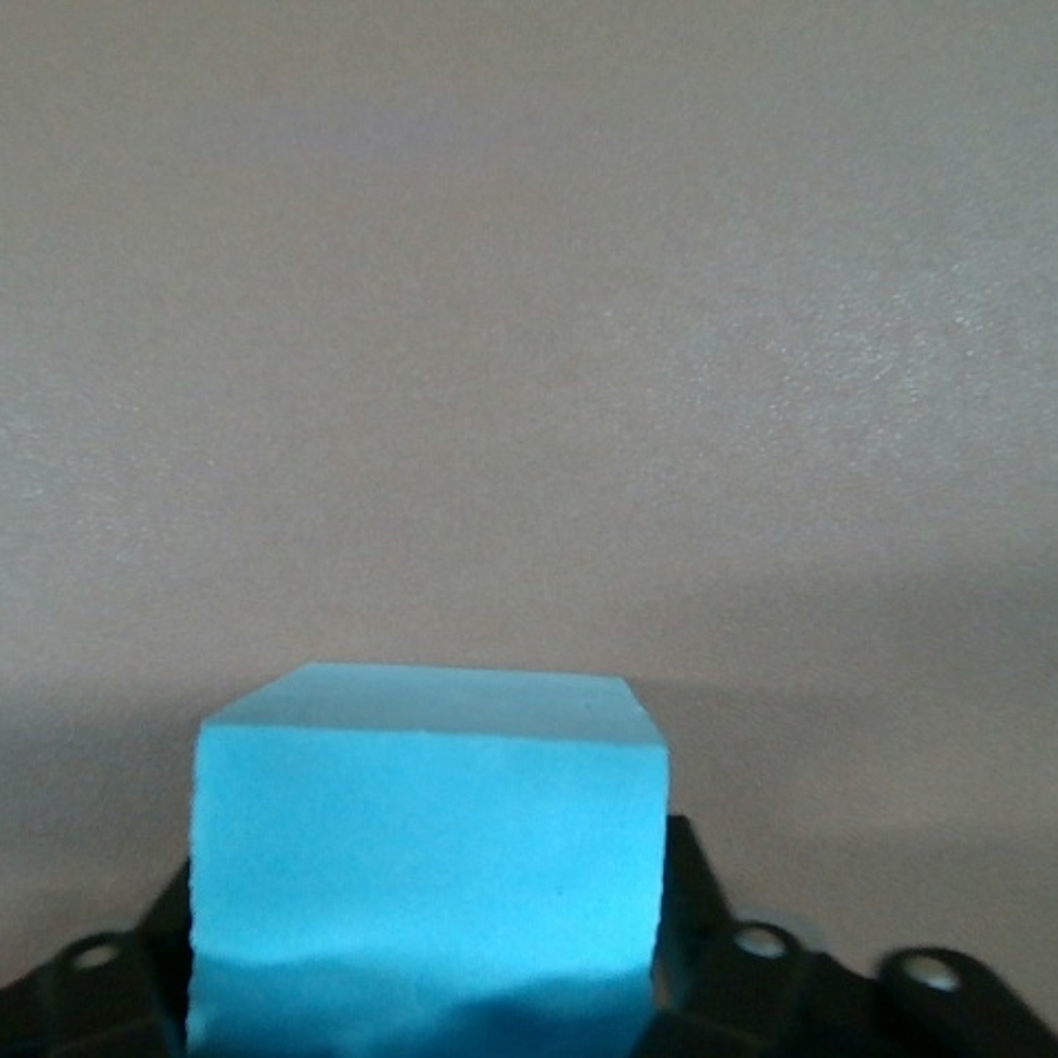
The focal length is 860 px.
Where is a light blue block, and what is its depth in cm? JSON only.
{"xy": [428, 843], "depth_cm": 10.6}
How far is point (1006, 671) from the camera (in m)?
0.166
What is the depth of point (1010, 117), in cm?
16.8
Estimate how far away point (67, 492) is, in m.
0.171
